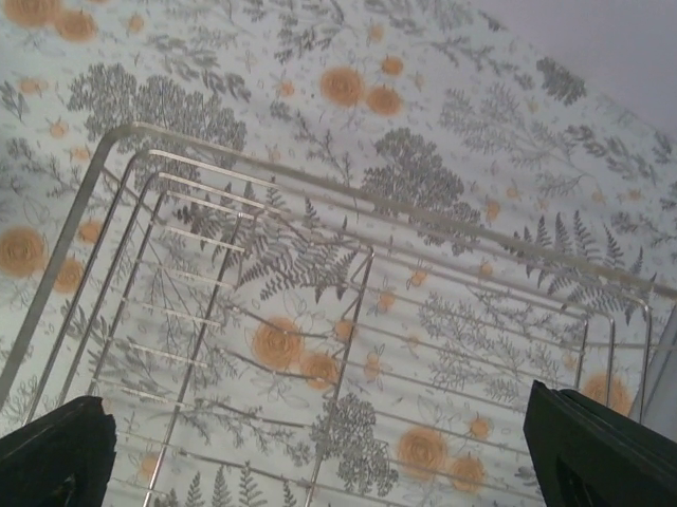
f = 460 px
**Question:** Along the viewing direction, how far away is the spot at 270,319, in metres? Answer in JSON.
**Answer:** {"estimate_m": 0.367}

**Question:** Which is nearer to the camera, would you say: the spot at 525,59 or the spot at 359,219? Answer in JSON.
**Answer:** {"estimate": "spot at 359,219"}

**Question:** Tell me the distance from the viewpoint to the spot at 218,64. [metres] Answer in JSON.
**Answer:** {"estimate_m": 0.403}

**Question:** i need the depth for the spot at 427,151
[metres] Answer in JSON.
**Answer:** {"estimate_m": 0.422}

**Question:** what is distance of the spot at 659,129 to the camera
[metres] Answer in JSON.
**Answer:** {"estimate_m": 0.472}

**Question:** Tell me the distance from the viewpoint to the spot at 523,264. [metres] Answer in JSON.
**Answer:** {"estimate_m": 0.416}

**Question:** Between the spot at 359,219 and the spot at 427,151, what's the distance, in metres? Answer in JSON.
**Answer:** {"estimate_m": 0.094}

